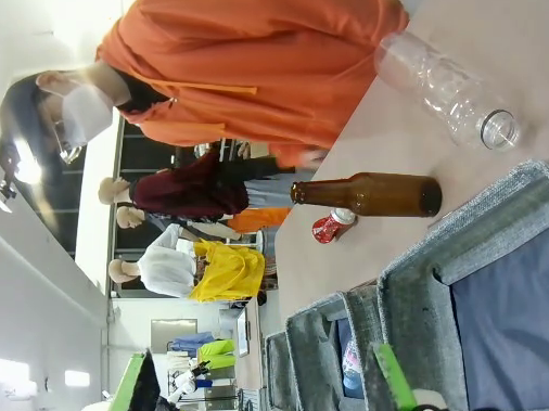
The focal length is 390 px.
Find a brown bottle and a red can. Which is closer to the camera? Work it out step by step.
Brown bottle: pixel (366, 193), depth ≈ 44.1 cm
Red can: pixel (326, 229), depth ≈ 76.8 cm
Depths: 44.1 < 76.8
Closer: brown bottle
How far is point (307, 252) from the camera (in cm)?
100.5
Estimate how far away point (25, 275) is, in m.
3.09
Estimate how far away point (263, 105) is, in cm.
68.6
